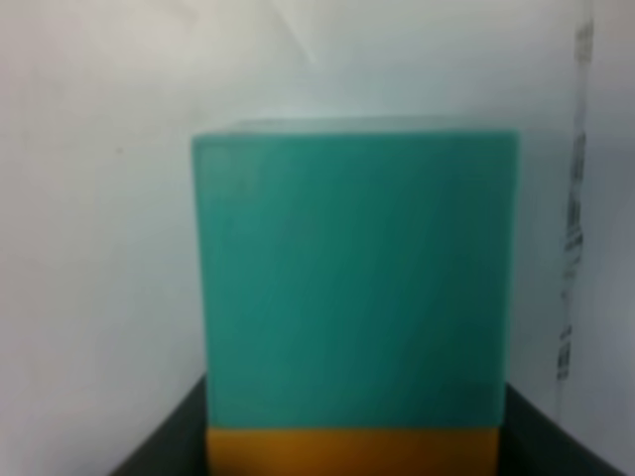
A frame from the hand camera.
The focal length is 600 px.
Of the surface at (x=176, y=64) and the orange cube at pixel (x=352, y=451), which one is farther from the camera?
=> the surface at (x=176, y=64)
Where along the depth axis is the surface at (x=439, y=407), counting from the camera?
=> ~93 mm
Work out how far the surface at (x=439, y=407) is from the teal cube at pixel (x=356, y=278).
=> ~25 mm
I need to know: is the teal cube at pixel (x=356, y=278) nearer the camera than the surface at (x=568, y=239) is? Answer yes or no.
=> yes
i need the depth for the surface at (x=79, y=251)
=> ~126 mm
Which has more distance from the camera: the surface at (x=191, y=297) or the surface at (x=335, y=242)?
=> the surface at (x=191, y=297)
how far away is the surface at (x=335, y=242) from the orange cube at pixel (x=352, y=451)
=> ~34 mm
